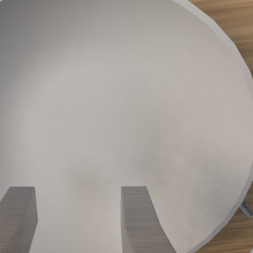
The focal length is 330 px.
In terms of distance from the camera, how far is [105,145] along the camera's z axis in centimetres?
19.1

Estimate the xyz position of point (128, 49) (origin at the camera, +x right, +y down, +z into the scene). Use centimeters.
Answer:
(0.1, -3.9, 16.6)

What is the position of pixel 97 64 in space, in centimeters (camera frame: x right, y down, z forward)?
(-1.5, -3.3, 17.1)

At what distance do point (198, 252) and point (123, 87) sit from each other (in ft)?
0.43

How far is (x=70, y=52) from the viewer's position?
0.17 metres

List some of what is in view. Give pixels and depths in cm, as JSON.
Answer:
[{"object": "bowl", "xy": [89, 117], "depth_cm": 18.3}]

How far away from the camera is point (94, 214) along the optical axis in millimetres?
206

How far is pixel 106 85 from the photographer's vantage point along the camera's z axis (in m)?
0.18

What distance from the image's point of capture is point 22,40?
0.15 m

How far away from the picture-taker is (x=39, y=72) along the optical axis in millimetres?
171

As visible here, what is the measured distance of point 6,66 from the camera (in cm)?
16.2

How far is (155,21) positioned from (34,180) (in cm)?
11.6

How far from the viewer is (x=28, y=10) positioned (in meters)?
0.14
